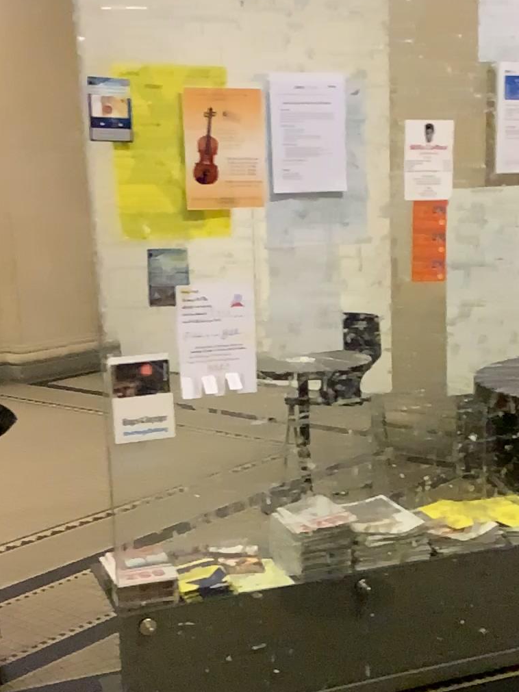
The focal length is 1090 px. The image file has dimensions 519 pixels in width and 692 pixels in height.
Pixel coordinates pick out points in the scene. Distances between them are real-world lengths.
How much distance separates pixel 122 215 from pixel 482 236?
3.38 feet

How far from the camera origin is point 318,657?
315cm

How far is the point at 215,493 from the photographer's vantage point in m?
2.98

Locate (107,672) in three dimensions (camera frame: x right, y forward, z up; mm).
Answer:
(-466, 3317, -1001)

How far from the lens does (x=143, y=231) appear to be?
2.81 m

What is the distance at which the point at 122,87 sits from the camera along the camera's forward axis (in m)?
2.75

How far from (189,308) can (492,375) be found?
33.9 inches

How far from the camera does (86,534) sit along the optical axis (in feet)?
15.8

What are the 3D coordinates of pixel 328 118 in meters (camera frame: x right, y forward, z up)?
(0.18, 2.90, 0.60)

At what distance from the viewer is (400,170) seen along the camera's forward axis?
9.83 ft

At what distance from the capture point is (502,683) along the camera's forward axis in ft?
10.7

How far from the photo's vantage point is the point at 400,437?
309 centimetres

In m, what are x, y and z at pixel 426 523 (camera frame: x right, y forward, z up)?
(0.50, 3.26, -0.54)

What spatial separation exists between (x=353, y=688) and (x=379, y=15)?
1.91m

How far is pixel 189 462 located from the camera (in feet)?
9.60
